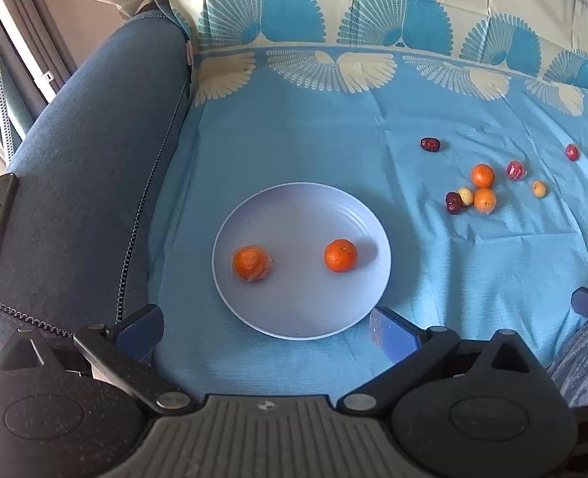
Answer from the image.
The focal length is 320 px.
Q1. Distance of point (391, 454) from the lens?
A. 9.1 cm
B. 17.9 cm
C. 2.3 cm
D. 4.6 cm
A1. D

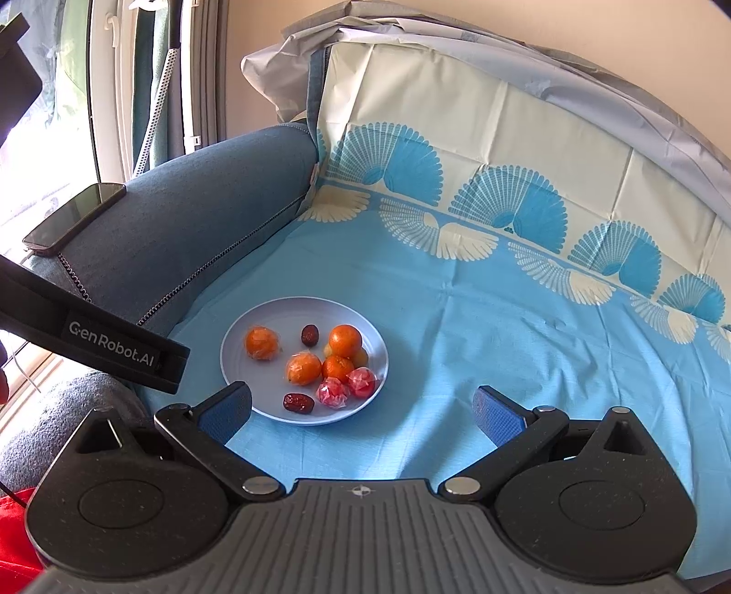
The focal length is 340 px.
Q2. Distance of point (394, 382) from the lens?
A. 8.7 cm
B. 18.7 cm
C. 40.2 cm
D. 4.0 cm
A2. C

